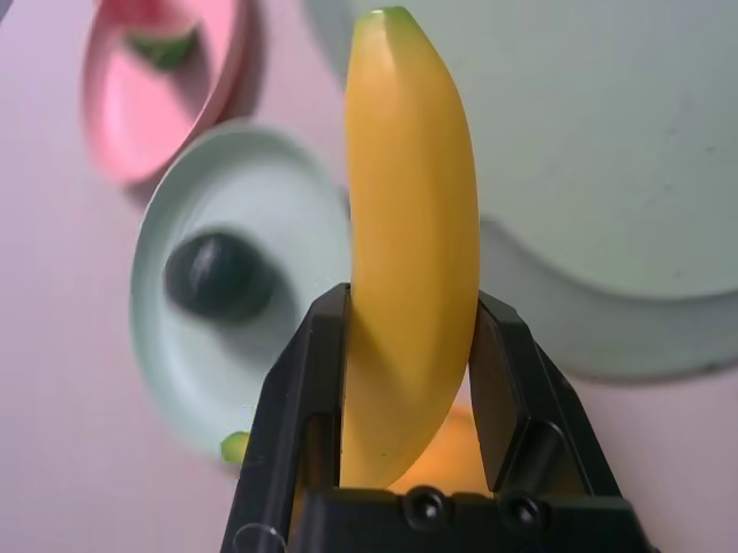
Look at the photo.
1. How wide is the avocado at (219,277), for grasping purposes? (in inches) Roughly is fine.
2 inches
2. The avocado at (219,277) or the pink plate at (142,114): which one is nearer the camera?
the avocado
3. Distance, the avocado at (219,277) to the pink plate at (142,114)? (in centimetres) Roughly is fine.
20 centimetres
